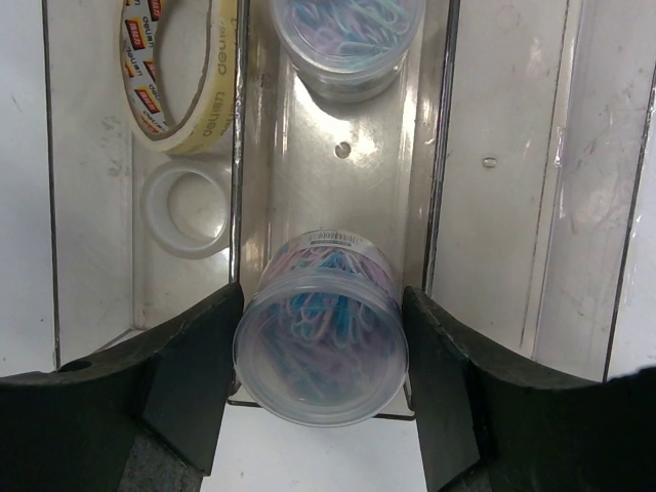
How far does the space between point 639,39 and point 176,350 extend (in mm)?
241

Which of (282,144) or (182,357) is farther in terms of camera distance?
(282,144)

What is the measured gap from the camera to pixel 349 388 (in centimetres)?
12.7

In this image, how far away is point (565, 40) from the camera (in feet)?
0.641

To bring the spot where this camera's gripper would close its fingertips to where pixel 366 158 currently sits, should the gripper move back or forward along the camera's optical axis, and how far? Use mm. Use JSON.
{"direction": "forward", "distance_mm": 60}

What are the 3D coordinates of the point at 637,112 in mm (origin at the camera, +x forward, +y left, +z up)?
(197, -149, 65)

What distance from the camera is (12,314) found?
0.763 ft

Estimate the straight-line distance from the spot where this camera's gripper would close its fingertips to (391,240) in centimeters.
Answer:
7.8

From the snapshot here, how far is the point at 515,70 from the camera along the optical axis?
0.653ft

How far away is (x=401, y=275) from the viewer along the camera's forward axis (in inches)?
8.58

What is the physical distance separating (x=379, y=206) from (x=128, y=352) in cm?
15.1

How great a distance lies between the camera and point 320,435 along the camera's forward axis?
9.18 inches

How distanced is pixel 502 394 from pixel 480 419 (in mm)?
12

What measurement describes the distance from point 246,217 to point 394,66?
10.8cm

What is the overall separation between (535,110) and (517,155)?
0.93 inches

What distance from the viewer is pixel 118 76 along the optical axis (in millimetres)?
209

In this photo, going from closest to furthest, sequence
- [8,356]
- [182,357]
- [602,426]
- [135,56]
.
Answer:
[602,426] → [182,357] → [135,56] → [8,356]

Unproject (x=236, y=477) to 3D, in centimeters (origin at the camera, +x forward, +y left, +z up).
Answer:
(24.1, 6.0, -14.1)

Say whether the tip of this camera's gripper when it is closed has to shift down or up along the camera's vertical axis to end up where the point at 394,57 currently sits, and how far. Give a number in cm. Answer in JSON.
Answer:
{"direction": "up", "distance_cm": 8.7}

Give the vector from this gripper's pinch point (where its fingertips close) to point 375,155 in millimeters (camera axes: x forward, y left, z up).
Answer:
(60, -26, 64)

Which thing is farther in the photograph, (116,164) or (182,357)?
(116,164)

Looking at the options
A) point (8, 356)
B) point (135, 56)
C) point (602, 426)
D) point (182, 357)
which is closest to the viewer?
point (602, 426)

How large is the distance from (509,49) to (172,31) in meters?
0.168

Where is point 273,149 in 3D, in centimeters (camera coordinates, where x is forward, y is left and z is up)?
(21.0, 3.3, 4.9)

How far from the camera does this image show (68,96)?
0.696ft

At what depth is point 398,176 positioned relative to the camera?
210mm
